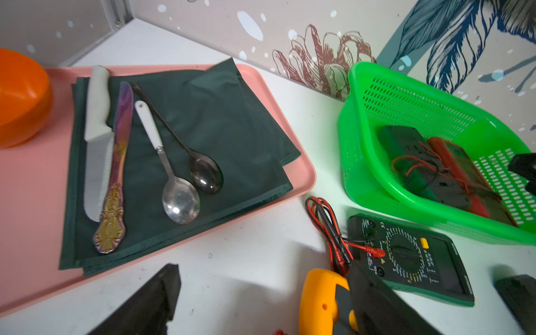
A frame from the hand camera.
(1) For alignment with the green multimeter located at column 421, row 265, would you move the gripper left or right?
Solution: Right, no doubt.
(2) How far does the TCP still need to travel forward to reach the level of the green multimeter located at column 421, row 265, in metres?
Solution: Roughly 0.099 metres ahead of the tips.
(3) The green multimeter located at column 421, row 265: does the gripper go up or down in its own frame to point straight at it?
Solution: Move the gripper down.
